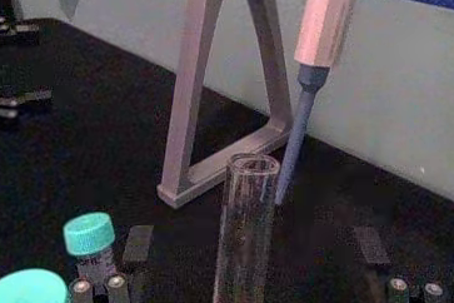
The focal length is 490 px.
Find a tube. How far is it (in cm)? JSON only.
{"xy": [245, 249], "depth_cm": 15.7}
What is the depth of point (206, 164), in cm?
45.4
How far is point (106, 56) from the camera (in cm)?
71.3
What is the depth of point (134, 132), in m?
0.529
